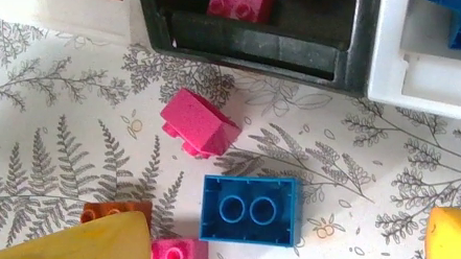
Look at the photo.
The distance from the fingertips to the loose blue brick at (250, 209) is 0.12 m.
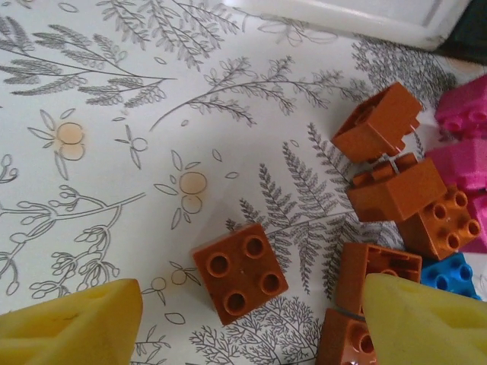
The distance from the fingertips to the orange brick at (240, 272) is 0.03 m.
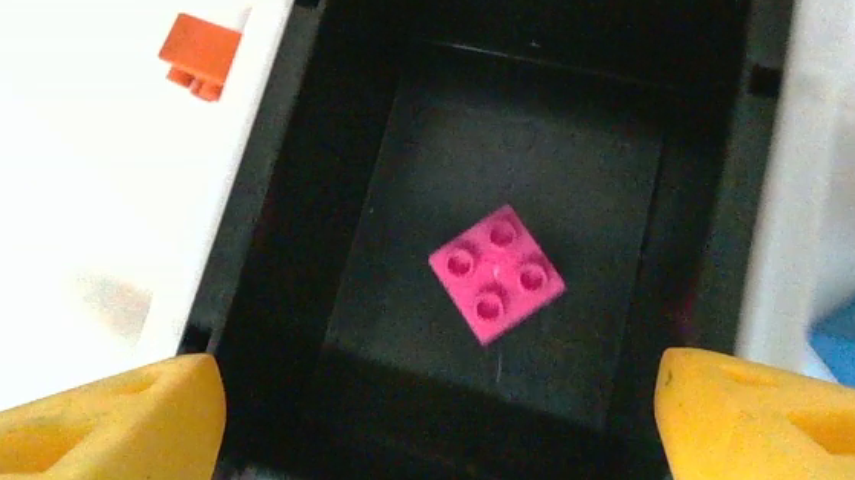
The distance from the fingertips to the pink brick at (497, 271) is 0.10 m.
